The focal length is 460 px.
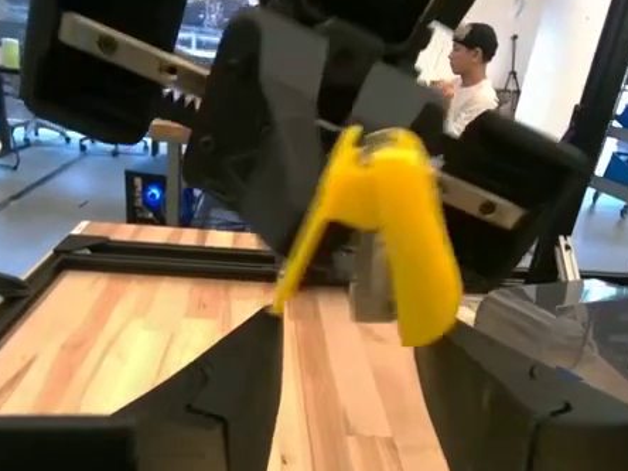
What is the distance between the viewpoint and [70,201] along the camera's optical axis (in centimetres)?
327.2

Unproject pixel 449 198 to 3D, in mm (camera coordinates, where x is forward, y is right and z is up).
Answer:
(168, 49, 13)

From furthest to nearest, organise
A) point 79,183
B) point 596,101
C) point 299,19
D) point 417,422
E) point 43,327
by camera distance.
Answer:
point 79,183 > point 596,101 > point 43,327 > point 417,422 > point 299,19

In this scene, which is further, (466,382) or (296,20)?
(296,20)

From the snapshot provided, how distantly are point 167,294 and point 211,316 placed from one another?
0.079m

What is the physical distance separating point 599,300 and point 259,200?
44.8 centimetres

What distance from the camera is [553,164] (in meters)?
0.161

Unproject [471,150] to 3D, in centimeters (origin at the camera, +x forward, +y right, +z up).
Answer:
(16.9, 5.8, 3.1)

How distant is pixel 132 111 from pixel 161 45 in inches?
0.98

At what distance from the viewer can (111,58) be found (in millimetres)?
146

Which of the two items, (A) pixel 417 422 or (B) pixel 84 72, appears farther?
(A) pixel 417 422

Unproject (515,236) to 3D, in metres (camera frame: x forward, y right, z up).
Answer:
(0.172, 0.076, -0.001)

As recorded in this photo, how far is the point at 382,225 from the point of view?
78 mm

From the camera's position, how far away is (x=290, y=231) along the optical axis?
89mm

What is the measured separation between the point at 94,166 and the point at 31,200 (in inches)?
41.23

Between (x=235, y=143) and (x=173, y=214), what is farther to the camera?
(x=173, y=214)

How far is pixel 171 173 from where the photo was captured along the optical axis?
2024 mm

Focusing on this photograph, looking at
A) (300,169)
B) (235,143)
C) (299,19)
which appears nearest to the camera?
(300,169)

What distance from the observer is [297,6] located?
0.162 m

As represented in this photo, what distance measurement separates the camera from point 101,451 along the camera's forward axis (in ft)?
0.115

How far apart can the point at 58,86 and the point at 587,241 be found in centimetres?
375.1

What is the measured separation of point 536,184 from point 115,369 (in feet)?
1.434

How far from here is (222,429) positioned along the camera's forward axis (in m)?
0.056
